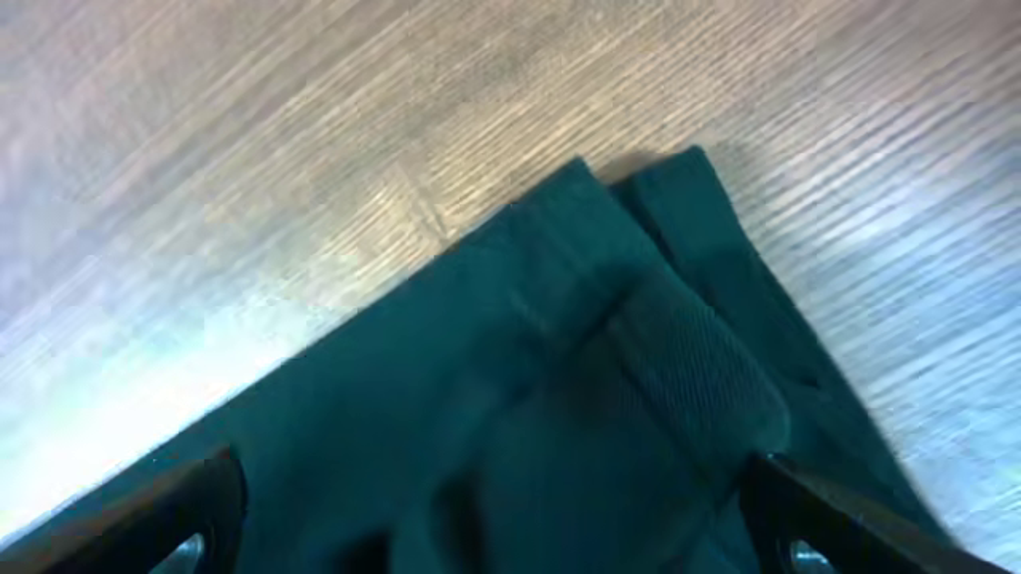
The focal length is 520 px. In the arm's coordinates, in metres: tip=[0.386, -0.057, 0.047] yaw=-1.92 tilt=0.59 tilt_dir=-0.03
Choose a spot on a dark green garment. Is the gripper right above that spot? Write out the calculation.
Dark green garment: pixel (519, 424)
Where the gripper would land: (543, 433)
Offset right in the image ≈ -0.007 m
Offset up in the image ≈ 0.003 m
Image right, in the arm's axes = (cos(yaw), sin(yaw)) = (cos(-1.92), sin(-1.92)) = (-0.342, -0.940)
Image up, in the arm's axes = (-sin(yaw), cos(yaw)) = (0.940, -0.342)
Move = offset right × image right + offset up × image up = -0.007 × (-0.342, -0.940) + 0.003 × (0.940, -0.342) = (0.005, 0.006) m
Goal = tip + move = (0.386, -0.057) + (0.005, 0.006) = (0.391, -0.051) m
Distance to move = √(0.005² + 0.006²) = 0.008 m
Lined up (within 0.02 m)? 0.008 < 0.02, so yes
